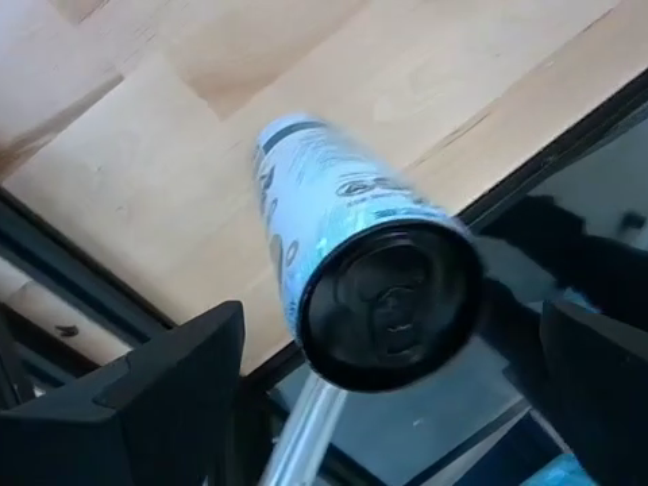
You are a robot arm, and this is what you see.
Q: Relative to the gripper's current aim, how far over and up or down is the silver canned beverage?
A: 0.3 cm left; 1.3 cm up
